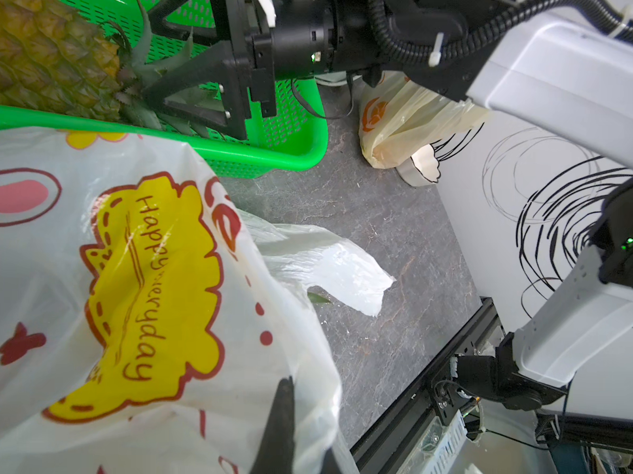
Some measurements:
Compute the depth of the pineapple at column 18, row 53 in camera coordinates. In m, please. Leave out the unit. 0.142
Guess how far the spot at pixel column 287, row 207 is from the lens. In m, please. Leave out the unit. 0.370
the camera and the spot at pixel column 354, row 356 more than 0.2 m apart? Yep
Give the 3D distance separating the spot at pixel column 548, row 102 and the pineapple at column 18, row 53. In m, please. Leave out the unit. 0.346
